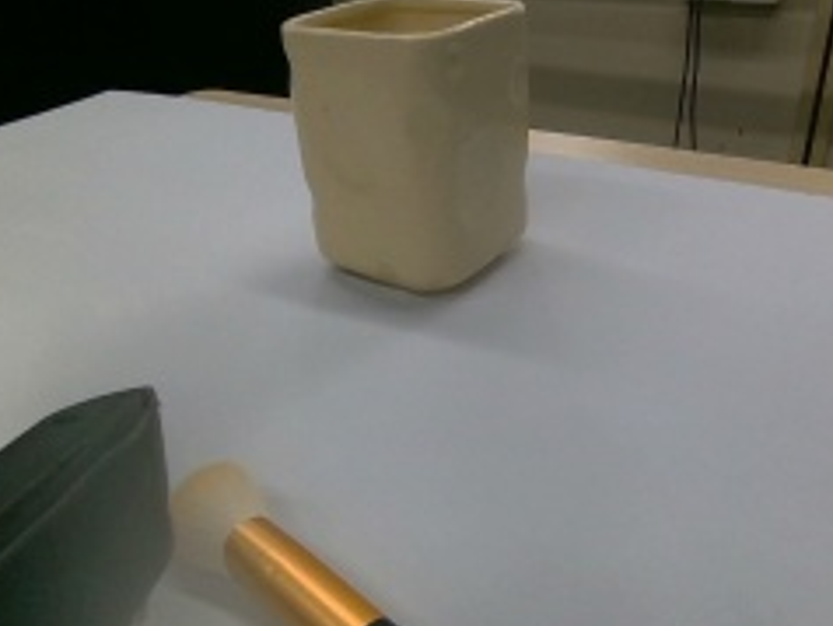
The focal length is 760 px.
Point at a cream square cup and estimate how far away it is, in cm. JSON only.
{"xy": [407, 57], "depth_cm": 27.0}
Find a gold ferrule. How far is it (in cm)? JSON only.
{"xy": [271, 564], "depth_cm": 18.7}
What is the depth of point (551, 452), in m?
0.24
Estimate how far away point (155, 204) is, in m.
0.44
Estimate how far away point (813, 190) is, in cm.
46.0
